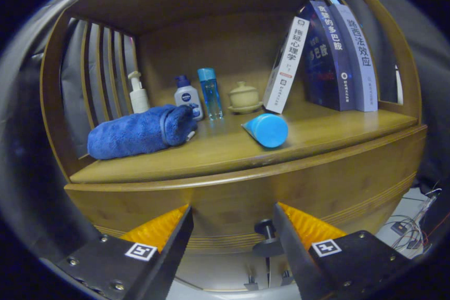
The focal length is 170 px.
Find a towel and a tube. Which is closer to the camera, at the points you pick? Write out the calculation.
Towel: pixel (139, 131), depth ≈ 19.7 cm
Tube: pixel (266, 130), depth ≈ 15.1 cm
Comparison: 15.1 < 19.7
Closer to the camera: tube
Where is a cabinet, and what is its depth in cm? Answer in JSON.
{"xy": [229, 193], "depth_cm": 13.6}
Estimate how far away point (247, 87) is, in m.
0.378
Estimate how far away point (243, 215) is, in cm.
14.4
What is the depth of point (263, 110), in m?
0.376
